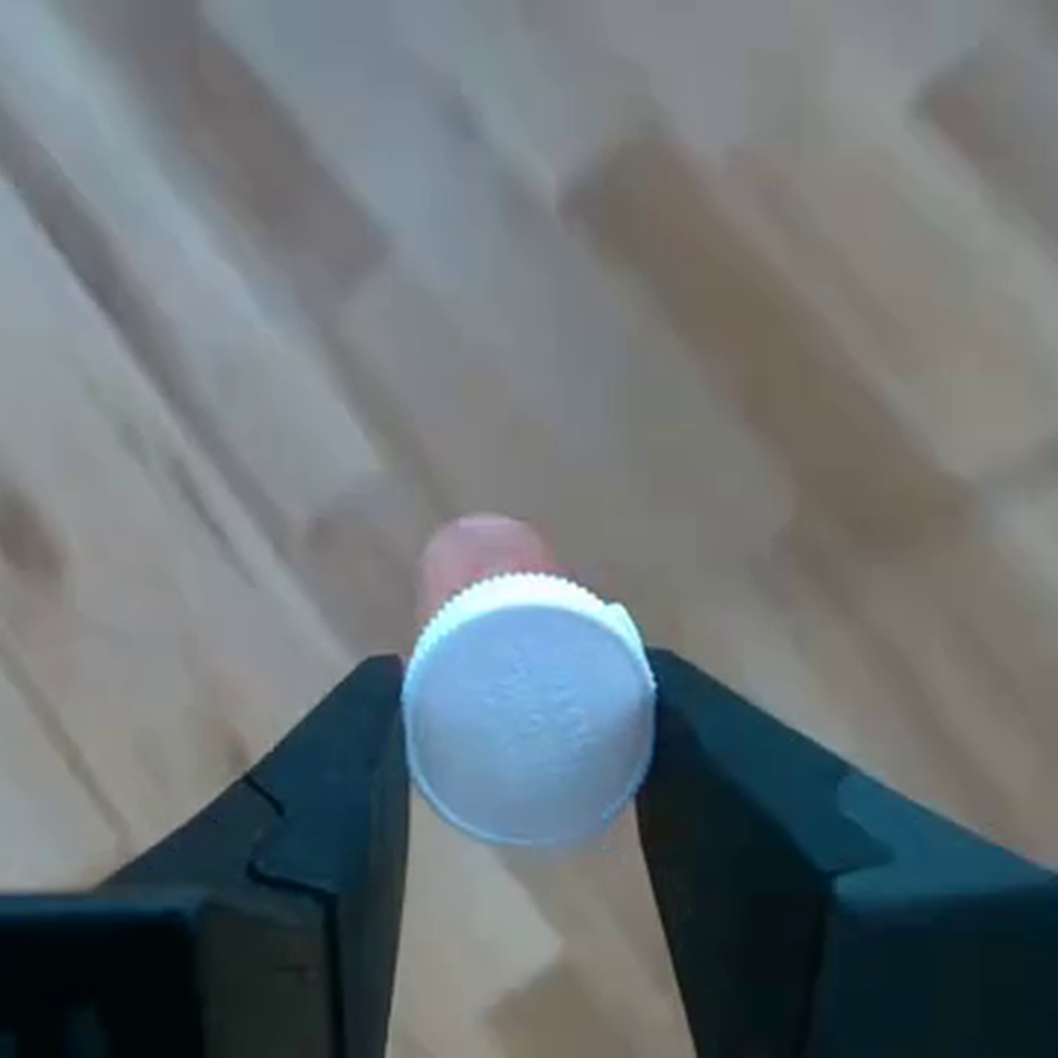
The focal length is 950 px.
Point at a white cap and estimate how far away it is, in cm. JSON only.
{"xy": [527, 686], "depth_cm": 9.0}
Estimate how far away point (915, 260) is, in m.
0.267
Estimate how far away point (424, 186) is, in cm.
29.2
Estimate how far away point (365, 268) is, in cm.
29.3
